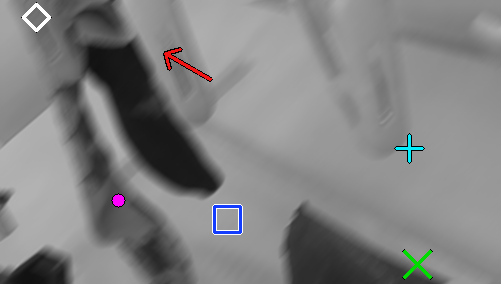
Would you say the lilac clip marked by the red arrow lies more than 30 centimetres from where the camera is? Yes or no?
No
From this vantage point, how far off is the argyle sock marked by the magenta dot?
33.4 centimetres or so.
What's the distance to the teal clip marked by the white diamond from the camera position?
Around 21.2 centimetres.
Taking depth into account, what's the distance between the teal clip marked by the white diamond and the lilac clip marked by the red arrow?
Estimated: 6.0 centimetres.
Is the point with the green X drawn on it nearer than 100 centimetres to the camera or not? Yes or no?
Yes
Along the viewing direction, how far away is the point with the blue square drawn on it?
Looks like 63.7 centimetres.
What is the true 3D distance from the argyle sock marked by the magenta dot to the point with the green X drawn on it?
Roughly 31.5 centimetres.
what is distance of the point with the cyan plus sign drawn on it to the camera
I'd estimate 66.2 centimetres.
